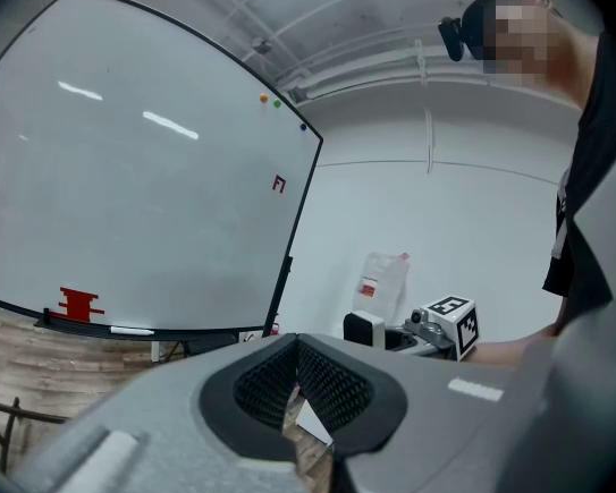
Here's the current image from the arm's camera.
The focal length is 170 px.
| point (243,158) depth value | 49.0 cm |
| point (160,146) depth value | 30.9 cm |
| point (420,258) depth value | 105.0 cm |
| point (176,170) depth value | 35.3 cm |
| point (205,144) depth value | 39.6 cm |
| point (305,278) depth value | 150.9 cm |
